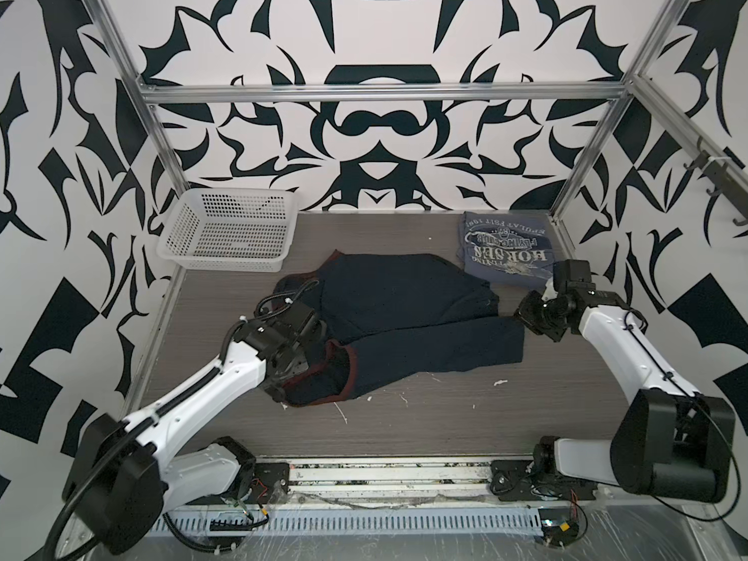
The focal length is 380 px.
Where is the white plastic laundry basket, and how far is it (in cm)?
(218, 228), 118.8 cm
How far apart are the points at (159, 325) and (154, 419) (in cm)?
68.6
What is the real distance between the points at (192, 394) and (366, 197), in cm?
86.9
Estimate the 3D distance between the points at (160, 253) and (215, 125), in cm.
37.3
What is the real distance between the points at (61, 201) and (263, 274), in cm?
48.7
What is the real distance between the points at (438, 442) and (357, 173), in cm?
75.6
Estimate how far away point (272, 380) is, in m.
0.72
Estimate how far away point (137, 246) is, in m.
0.98
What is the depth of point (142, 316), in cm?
99.3
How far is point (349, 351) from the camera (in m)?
0.84
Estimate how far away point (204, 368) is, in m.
0.52
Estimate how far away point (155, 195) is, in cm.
106.6
